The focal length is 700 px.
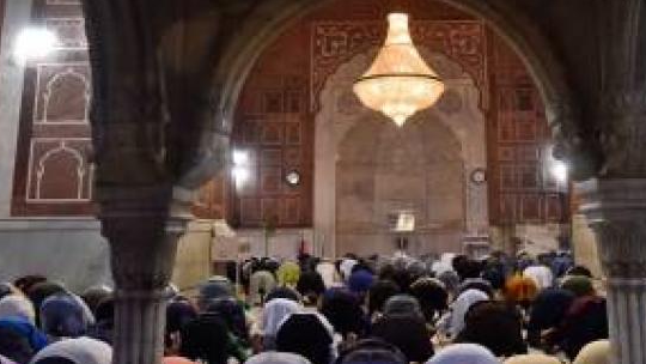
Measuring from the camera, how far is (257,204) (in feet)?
44.0

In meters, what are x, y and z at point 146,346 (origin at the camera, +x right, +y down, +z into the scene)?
(-0.62, 0.58, 2.70)

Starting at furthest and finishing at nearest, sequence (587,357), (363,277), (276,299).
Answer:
1. (363,277)
2. (276,299)
3. (587,357)

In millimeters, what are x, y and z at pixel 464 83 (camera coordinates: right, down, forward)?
(2752, -1911, 13202)

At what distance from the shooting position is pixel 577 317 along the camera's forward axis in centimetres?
467

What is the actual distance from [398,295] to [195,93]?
4048mm

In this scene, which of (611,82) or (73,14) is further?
(73,14)

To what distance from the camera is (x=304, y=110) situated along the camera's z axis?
13452 millimetres

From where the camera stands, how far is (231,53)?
2.67m

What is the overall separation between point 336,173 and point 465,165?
99.1 inches

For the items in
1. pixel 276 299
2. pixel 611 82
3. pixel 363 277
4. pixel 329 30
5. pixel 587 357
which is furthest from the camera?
pixel 329 30

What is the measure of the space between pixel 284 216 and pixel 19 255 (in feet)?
19.0

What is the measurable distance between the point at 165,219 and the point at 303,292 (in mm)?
6286

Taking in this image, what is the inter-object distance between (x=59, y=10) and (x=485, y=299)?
610cm

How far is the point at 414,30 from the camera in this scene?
12909mm

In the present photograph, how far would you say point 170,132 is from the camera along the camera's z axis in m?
2.61

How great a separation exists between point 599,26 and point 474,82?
10785mm

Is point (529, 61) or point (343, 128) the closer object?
point (529, 61)

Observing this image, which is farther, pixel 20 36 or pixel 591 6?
pixel 20 36

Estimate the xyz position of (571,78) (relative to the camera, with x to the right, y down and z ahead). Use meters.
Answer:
(0.94, -0.39, 2.54)

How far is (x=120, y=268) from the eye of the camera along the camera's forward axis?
268 cm

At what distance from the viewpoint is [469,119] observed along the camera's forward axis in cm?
1316

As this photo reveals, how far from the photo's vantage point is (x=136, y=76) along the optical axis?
2.46m
